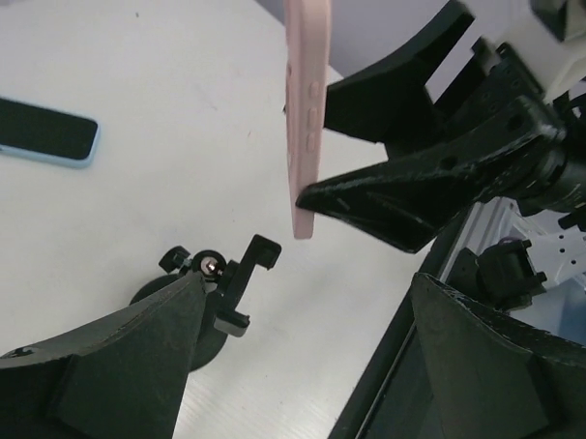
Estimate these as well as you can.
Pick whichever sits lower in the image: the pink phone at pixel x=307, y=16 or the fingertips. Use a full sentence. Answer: In the image, the fingertips appear lower than the pink phone at pixel x=307, y=16.
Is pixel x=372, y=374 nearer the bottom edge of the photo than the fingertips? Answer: Yes.
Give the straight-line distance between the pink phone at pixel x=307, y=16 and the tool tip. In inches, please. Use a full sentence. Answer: The pink phone at pixel x=307, y=16 lies roughly 3.9 inches from the fingertips.
